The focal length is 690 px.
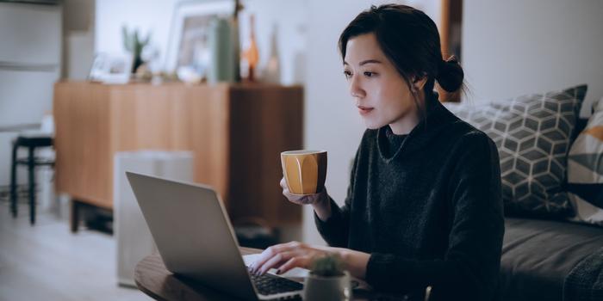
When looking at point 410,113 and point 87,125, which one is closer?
point 410,113

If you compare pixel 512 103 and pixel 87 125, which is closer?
pixel 512 103

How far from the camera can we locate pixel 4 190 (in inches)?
235

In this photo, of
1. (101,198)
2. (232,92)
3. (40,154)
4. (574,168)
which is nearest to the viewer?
(574,168)

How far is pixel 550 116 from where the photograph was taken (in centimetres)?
212

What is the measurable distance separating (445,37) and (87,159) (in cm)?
271

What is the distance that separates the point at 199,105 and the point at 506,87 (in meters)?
1.78

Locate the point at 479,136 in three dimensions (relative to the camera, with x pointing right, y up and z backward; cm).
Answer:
(30, 2, -116)

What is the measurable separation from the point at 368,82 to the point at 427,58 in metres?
0.12

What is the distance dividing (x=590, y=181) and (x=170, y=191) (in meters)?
1.42

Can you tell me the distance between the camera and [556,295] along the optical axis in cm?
165

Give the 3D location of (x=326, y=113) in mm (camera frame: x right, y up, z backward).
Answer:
(114, 175, -3197)

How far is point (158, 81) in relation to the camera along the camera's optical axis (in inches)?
172

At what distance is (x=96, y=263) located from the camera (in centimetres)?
368

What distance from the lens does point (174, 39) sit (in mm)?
4602

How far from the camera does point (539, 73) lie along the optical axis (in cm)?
248

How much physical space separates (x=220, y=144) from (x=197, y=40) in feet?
3.25

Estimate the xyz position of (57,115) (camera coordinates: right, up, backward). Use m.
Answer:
(-1.75, 0.25, -4.92)

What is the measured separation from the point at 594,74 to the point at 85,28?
14.4 ft

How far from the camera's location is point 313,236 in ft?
10.7

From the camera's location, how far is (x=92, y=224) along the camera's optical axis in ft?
15.4

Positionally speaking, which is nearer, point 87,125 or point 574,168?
point 574,168

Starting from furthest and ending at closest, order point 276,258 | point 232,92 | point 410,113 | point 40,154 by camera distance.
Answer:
point 40,154
point 232,92
point 410,113
point 276,258
